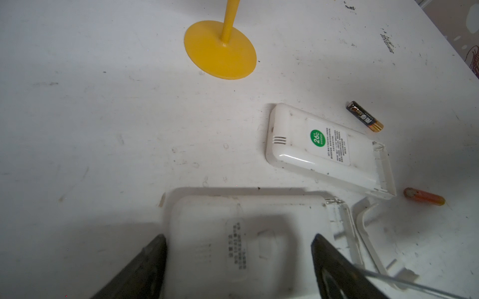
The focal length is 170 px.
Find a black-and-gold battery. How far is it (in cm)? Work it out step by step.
Position in the image: (366, 118)
Endpoints: (349, 103), (380, 130)
Span in pixels = sqrt((380 - 349)**2 + (130 - 103)**2) = 41 px
True span ~ 4.5 cm
Depth = focal length * true span / span in pixels = 170 * 4.5 / 41 = 18.7 cm
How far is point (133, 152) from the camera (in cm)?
11.2
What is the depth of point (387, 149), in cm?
19.2
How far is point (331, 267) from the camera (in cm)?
7.7
